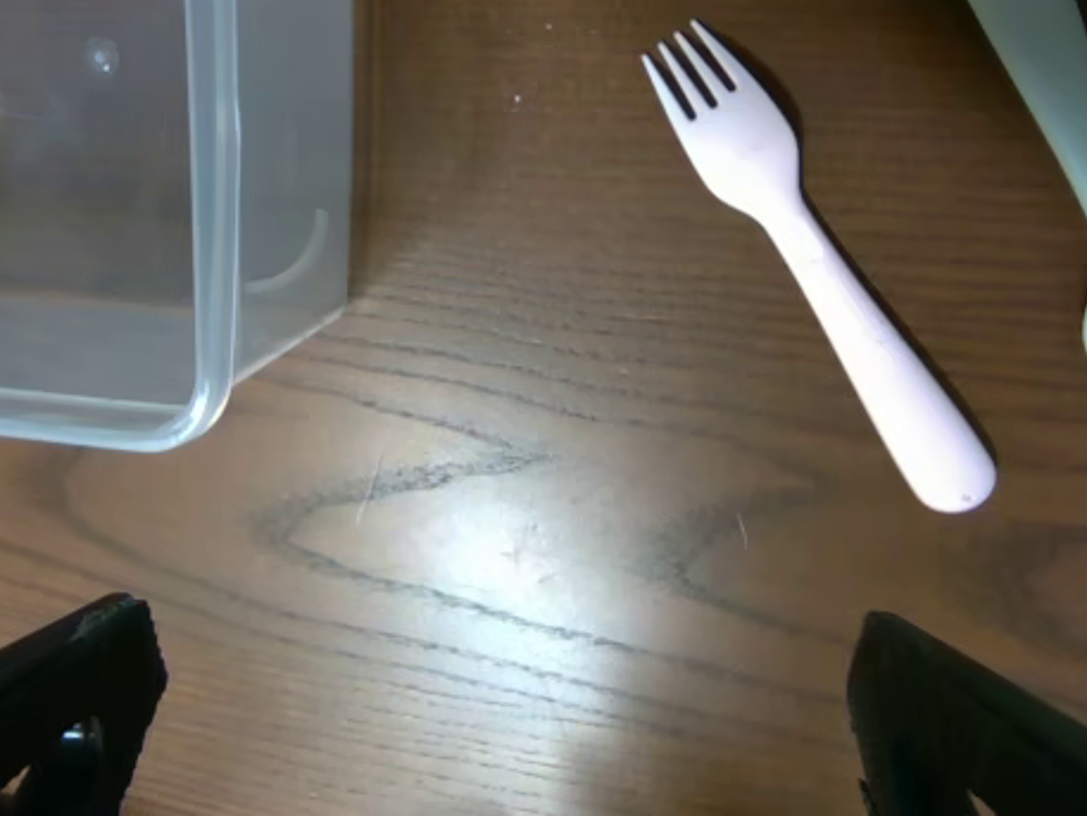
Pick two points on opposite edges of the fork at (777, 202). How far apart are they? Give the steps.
Physical span ≈ 15.8 cm
Edges: (673, 35), (968, 507)
Span in the image = √((968 - 673)² + (507 - 35)²) = 557 px
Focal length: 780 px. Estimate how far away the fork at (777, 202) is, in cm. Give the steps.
Distance = focal length · physical span / span in the image = 780 · 15.8 / 557 = 22.1 cm
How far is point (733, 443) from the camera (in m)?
0.237
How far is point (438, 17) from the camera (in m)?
0.225
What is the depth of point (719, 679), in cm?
25.8
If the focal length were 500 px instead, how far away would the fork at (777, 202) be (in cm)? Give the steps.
Distance = focal length · physical span / span in the image = 500 · 15.8 / 557 = 14.2 cm
